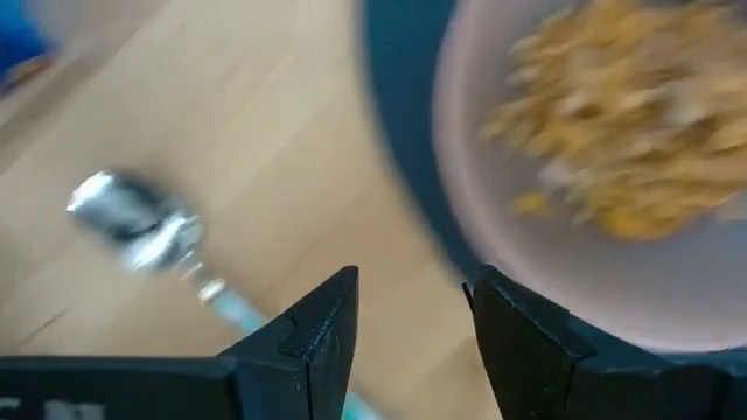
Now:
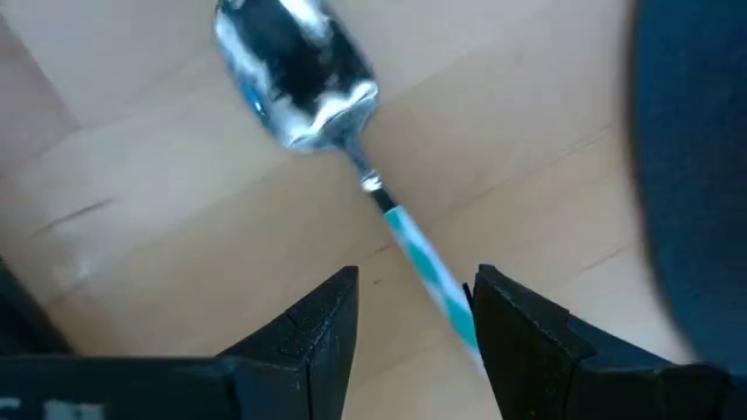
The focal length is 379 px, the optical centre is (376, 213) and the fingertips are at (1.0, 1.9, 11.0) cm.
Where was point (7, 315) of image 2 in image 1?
out of view
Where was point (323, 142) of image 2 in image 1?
[166, 261]
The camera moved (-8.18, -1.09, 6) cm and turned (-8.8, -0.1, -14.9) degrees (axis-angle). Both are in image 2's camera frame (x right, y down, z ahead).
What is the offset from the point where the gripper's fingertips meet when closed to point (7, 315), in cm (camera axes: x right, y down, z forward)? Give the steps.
In image 1: out of view, so can't triangulate
Estimated depth ≈ 14.6 cm
Right of the camera ≈ -14.4 cm
Down from the camera ≈ 4.0 cm
Offset = (right, down, depth) - fingertips = (-14.4, 4.0, 14.6) - (1.0, 1.9, 11.0) = (-15.4, 2.1, 3.6) cm
Between the fingers? no
